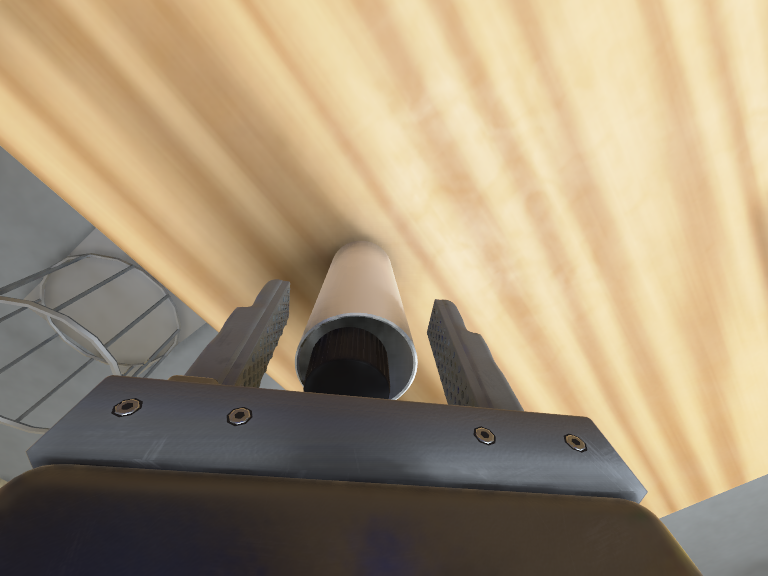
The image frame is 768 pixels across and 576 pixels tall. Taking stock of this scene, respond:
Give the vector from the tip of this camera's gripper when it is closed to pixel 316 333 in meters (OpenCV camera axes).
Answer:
(-0.030, 0.018, 0.037)

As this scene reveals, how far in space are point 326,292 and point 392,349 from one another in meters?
0.06

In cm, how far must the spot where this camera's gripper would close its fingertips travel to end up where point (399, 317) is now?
2.0

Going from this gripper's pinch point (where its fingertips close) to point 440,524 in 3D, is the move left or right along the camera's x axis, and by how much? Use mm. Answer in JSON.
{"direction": "right", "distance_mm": 20}

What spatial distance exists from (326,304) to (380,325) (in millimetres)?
76

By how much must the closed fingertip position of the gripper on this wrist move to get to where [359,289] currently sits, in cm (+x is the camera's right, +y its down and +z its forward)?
(-0.2, -0.9, 1.2)

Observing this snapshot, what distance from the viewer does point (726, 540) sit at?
1855mm

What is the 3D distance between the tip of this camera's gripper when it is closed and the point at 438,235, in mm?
133

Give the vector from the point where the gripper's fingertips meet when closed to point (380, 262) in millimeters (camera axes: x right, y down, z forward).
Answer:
(9, -27, 67)

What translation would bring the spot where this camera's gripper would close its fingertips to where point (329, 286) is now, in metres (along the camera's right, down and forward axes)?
(-0.021, -0.011, 0.030)

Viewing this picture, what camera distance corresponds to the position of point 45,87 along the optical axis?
0.22 meters

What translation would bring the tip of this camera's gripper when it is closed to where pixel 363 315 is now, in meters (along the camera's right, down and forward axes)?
(0.002, 0.003, -0.012)

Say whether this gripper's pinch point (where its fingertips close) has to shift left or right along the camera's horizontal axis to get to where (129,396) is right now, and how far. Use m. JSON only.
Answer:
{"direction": "left", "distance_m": 0.039}

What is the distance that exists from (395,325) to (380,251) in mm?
114

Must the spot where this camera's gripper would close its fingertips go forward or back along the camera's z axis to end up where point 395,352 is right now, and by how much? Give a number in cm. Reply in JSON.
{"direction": "forward", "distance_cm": 3.6}

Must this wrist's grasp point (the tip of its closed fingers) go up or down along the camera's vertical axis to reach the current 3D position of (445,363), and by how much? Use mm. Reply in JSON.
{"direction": "down", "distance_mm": 20}

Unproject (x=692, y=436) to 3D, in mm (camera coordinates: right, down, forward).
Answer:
(360, 173, 387)

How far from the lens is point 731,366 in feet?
1.13

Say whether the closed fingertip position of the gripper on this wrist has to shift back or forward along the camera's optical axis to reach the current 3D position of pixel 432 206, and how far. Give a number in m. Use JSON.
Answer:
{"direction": "forward", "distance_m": 0.098}

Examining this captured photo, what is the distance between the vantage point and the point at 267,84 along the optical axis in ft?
0.73
